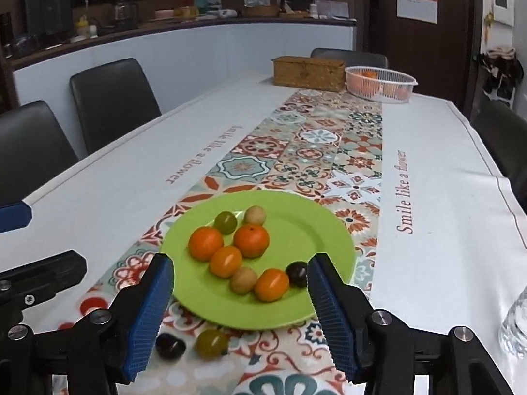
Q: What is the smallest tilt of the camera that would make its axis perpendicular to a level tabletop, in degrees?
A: 55
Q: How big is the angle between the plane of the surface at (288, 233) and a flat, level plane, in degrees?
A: 5
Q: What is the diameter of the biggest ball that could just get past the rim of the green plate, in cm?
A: 19
